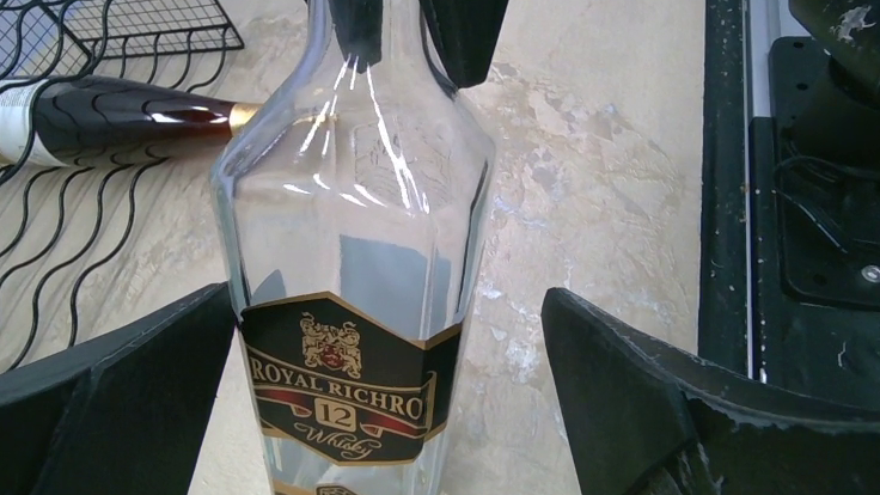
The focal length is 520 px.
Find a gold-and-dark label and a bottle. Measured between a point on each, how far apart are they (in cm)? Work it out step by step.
Gold-and-dark label: at (352, 384), depth ≈ 13.6 cm
Bottle: at (355, 169), depth ≈ 11.1 cm
Gap across the image ≈ 5.5 cm
Depth gap = 13.6 − 11.1 = 2.5 cm
Straight-line distance = √(gap across the image² + depth gap²) = √(5.5² + 2.5²) = 6.0 cm
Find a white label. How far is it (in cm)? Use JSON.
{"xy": [13, 98], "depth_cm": 39.9}
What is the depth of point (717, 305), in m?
0.279
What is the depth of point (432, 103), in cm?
11.6
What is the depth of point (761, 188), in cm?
30.8
